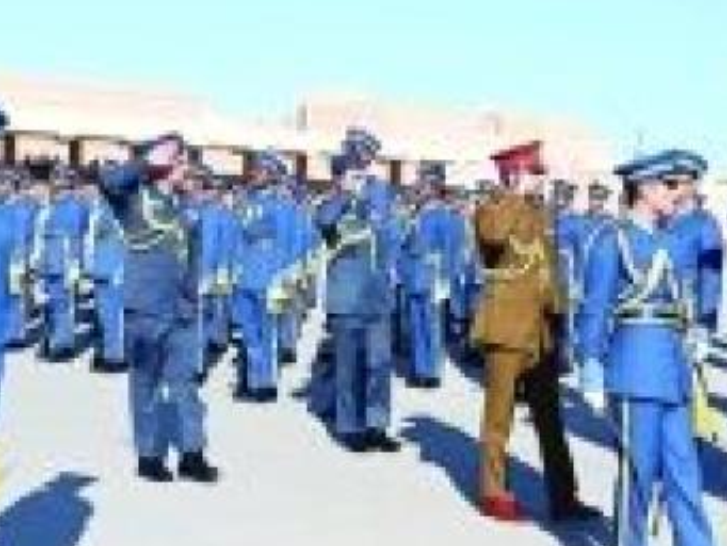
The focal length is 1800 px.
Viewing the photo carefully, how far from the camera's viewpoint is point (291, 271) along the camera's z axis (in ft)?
50.7

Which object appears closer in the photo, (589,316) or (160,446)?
(589,316)

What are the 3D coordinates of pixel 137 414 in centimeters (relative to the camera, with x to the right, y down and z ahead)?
(-136, 86, 1100)

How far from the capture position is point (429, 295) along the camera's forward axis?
17.1 m

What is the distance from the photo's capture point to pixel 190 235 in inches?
473

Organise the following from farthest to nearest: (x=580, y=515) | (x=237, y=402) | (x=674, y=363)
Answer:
1. (x=237, y=402)
2. (x=580, y=515)
3. (x=674, y=363)

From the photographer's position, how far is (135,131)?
53217 millimetres

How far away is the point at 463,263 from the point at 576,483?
9009mm

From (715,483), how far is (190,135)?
3962cm

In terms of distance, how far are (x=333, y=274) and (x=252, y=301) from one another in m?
2.89

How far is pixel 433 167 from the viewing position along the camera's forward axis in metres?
17.6

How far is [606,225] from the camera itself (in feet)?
27.1

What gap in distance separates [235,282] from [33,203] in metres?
3.78

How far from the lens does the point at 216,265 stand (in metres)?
17.1

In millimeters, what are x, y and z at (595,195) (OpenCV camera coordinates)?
(2607, -876, 20128)

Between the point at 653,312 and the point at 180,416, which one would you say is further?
the point at 180,416

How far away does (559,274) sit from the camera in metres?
10.8

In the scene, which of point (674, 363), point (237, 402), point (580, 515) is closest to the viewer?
point (674, 363)

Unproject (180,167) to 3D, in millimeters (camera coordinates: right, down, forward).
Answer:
(-1151, -664, 11476)

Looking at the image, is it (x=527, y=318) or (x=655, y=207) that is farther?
(x=527, y=318)

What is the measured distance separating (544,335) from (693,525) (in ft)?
8.73

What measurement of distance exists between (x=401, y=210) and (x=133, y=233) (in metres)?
7.26

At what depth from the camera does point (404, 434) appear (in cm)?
1351
